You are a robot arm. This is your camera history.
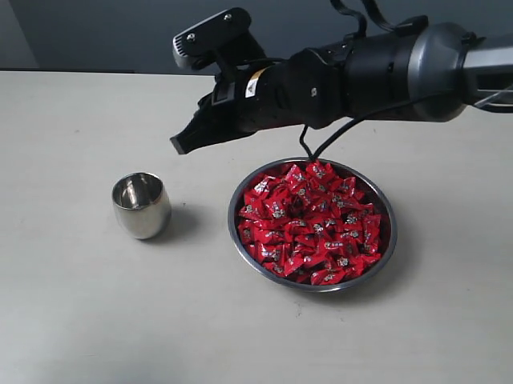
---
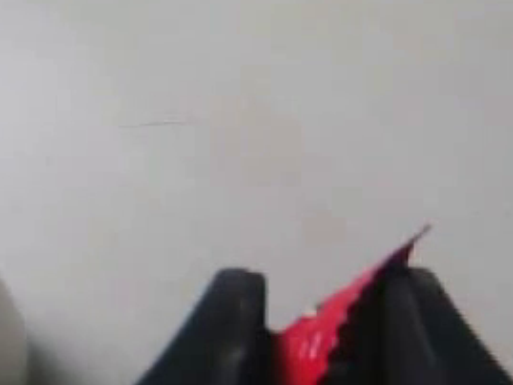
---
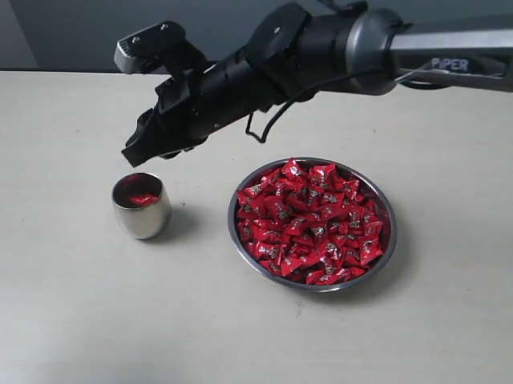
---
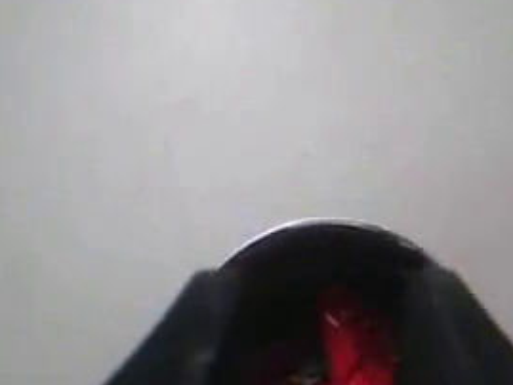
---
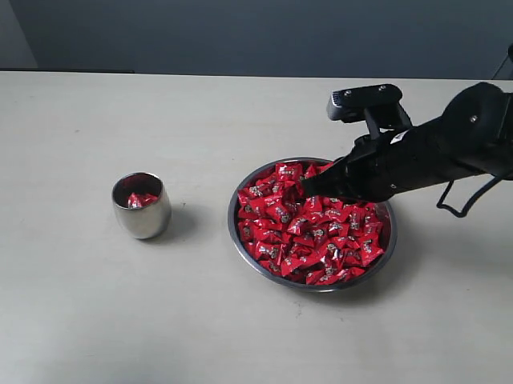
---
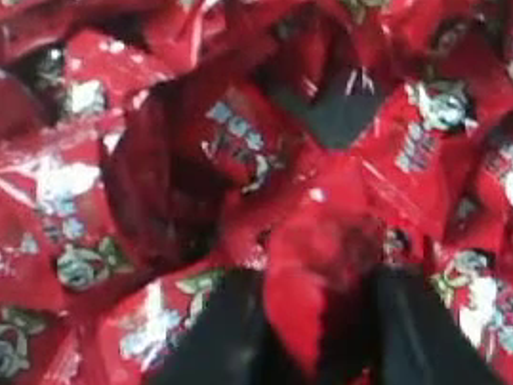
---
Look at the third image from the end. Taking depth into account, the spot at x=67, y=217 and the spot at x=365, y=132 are 0.101 m apart.
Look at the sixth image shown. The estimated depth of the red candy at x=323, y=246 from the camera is 0.098 m.
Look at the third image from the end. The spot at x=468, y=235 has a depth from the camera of 0.285 m.
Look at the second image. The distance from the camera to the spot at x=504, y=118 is 0.333 m.
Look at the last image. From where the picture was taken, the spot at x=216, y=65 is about 0.207 m away.
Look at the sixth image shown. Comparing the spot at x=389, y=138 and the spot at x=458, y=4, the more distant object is the spot at x=389, y=138.
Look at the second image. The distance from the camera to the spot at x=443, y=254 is 0.309 m.
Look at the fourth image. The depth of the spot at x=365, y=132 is 0.305 m.
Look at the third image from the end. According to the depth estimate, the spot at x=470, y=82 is 0.303 m from the camera.
